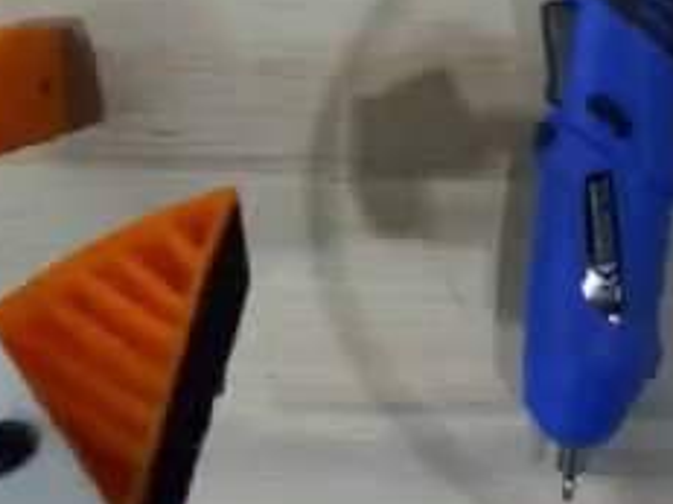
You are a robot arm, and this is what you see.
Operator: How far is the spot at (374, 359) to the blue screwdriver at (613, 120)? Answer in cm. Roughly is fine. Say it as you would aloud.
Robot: Thirteen centimetres
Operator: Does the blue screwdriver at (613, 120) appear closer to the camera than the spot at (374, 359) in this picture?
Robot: Yes
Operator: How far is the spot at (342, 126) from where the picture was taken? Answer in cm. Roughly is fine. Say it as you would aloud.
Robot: Thirty-eight centimetres
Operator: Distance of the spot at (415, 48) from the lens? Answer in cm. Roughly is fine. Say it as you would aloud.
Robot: Thirty-seven centimetres
